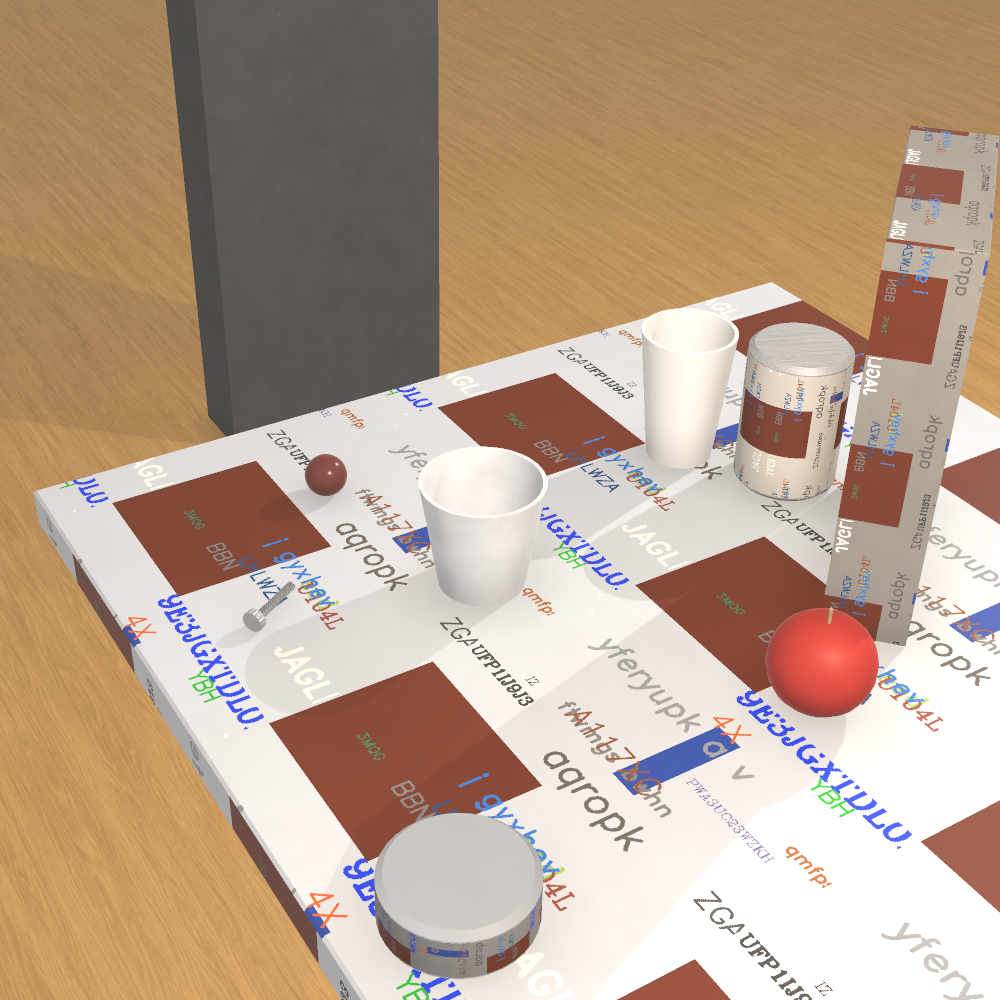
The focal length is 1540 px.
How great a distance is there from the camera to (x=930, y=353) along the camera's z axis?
2.830ft

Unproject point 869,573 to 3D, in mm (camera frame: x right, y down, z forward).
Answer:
(229, 46, 953)

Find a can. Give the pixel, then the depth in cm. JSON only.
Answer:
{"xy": [458, 895], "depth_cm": 75.5}

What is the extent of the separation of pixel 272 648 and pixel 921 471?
1.345 ft

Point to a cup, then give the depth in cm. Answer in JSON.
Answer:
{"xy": [480, 543], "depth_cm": 96.2}

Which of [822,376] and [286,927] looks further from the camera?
[286,927]

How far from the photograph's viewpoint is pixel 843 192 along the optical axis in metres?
3.526

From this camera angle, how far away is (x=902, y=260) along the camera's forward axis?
2.749 feet

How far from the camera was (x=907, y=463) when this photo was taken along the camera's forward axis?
0.904 meters

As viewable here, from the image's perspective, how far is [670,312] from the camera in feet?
3.708

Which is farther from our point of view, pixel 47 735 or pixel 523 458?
pixel 47 735

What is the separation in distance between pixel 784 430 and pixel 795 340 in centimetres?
6.4

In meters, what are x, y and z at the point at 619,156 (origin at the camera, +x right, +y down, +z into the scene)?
(0.286, -0.823, 3.682)

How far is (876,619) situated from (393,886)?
377mm

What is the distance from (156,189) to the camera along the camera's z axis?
11.374 ft

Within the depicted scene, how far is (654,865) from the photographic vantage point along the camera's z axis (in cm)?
82.0

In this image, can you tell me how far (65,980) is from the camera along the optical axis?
1.677m

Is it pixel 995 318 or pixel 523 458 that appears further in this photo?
pixel 995 318

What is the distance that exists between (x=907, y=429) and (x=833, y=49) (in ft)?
12.381
